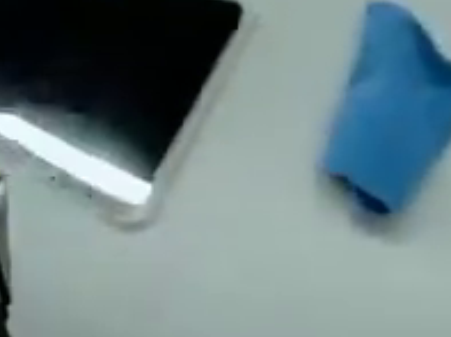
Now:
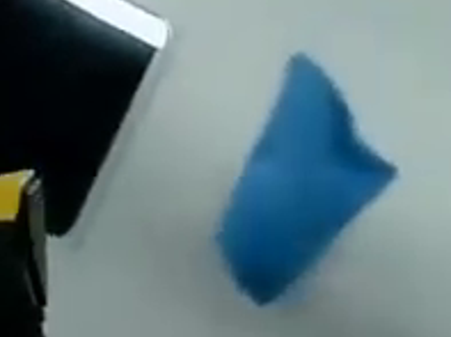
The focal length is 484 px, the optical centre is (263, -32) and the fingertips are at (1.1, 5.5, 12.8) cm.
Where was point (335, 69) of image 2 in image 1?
[412, 8]
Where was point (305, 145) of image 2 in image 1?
[398, 66]
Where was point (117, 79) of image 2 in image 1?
[200, 49]
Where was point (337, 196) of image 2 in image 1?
[435, 108]
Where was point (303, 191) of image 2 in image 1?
[403, 104]
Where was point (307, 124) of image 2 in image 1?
[396, 49]
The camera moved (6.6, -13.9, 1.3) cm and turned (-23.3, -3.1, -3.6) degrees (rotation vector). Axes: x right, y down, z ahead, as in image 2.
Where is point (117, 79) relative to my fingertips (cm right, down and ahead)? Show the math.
Same point in image 1: (200, 49)
Lens distortion: large, but it has little effect on this depth
Corrected for the turn = (200, 49) rotated by (23.3, 3.1, 3.6) degrees = (227, -154)
Disparity in y = -154 - 79 = -233 px
Pixels from centre = -154 - (-32) = -122 px
Depth = (focal length × move down - pixels from centre × move ahead) / disparity = (484 × (-13.9) - (-122) × 1.3) / (-233) = (-6727.6 - (-158.6)) / (-233) = -6569 / (-233) = 28.2 cm
Right of the camera ≈ -8.9 cm
Down from the camera ≈ 6.8 cm
Offset = (right, down, depth) - fingertips = (-8.9, 6.8, 28.2) - (1.1, 5.5, 12.8) = (-10.0, 1.3, 15.4) cm
Would the fingertips close on that exact spot? no
